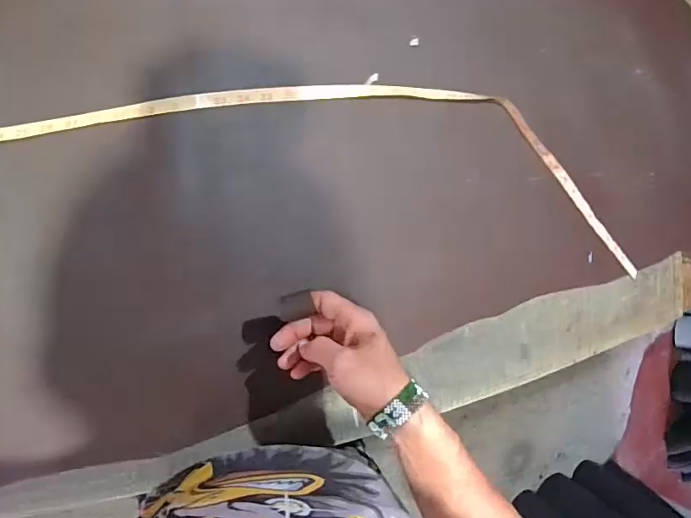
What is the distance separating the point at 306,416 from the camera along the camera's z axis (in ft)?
1.816

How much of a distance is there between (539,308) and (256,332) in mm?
395

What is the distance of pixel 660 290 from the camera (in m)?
0.797

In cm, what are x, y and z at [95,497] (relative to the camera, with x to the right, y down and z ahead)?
(-26.2, 25.7, 46.9)

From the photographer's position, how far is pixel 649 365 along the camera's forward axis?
2095 mm

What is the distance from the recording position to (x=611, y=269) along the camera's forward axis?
2.431 feet

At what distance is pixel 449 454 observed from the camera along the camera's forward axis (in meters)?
0.408

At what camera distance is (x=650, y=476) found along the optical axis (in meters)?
2.068

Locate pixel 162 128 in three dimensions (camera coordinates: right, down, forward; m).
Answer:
(-0.179, -0.137, 0.494)

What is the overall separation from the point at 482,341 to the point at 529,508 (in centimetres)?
155.5

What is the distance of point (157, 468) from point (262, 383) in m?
0.146

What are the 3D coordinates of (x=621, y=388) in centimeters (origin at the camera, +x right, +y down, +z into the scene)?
(124.3, 51.1, 200.5)

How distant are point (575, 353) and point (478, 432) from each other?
1027 mm

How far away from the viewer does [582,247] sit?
71.1cm

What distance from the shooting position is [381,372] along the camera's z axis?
0.418 meters

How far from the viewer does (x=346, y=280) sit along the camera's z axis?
556 millimetres
